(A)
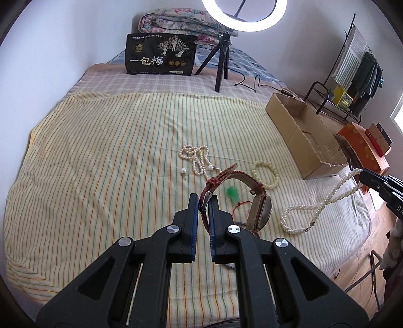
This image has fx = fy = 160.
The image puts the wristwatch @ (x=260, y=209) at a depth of 11.4 cm.
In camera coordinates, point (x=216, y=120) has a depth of 33.7 cm.
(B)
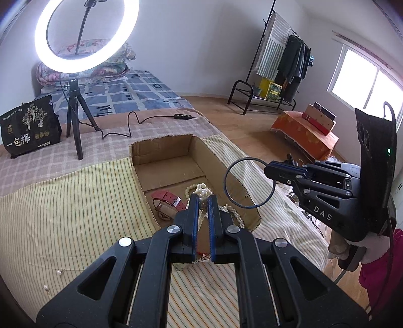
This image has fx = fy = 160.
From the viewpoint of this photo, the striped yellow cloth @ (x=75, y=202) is 22.3 cm away.
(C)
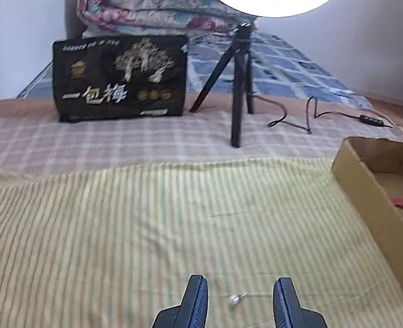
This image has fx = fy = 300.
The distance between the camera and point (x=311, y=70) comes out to 105.6 cm.
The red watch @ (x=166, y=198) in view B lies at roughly 23.3 cm from the camera.
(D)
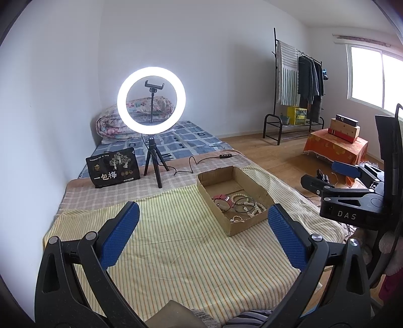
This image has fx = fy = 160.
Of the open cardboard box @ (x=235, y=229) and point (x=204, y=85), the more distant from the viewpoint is point (x=204, y=85).
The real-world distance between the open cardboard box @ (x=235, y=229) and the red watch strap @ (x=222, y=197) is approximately 10.9 cm.
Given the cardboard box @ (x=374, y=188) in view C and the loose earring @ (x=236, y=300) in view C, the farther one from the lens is the cardboard box.
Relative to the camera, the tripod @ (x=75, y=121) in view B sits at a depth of 28.5 cm.
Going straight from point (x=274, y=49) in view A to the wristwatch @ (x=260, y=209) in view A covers 200.5 cm.
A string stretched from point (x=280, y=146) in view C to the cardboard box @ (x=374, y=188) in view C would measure 19.1 cm.
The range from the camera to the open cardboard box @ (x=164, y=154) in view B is 36.7 cm.
